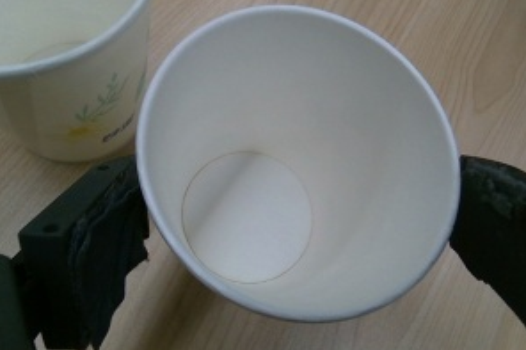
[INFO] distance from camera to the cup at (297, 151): 0.146 meters.
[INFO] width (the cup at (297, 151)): 0.065 meters.
